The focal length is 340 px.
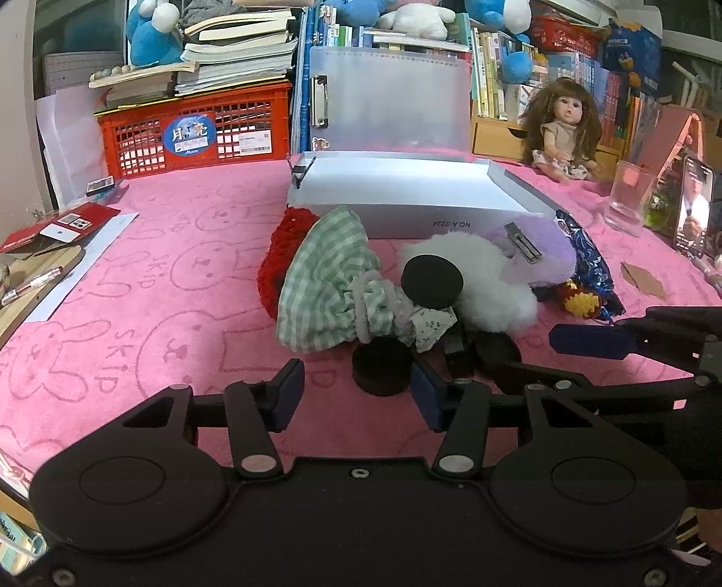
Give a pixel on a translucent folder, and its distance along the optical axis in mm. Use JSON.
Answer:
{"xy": [392, 104], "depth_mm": 573}

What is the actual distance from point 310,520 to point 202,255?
27.5 centimetres

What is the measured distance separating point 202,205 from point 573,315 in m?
0.413

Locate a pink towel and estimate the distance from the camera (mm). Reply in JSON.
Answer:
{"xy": [148, 288], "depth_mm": 235}

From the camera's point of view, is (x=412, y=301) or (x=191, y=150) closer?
(x=412, y=301)

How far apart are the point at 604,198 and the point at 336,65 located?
0.564 meters

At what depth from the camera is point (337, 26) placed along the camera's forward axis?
0.488 metres

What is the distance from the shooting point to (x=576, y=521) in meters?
0.037

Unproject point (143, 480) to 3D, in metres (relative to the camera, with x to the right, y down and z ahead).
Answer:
(-0.041, 0.038, 0.046)

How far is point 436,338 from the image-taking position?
16.9 cm

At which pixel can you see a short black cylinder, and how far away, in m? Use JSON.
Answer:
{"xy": [381, 373], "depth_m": 0.167}

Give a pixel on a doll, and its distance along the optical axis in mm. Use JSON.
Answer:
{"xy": [564, 131], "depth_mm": 566}

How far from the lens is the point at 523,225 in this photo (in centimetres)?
23.0

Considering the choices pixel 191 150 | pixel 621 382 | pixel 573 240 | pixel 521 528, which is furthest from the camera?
pixel 191 150

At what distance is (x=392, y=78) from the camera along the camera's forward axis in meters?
0.548

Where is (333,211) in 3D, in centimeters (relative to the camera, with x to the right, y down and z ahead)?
(-1.4, -3.9, 17.6)

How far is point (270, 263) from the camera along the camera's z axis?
0.661ft

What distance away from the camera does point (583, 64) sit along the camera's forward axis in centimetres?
57.7

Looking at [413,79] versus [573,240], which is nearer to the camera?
[573,240]

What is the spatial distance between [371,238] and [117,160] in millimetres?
564

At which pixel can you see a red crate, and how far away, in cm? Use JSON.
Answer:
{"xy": [199, 131], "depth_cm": 52.3}

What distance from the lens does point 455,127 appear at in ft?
2.002

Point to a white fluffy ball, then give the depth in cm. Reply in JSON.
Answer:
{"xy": [491, 284], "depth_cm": 18.6}
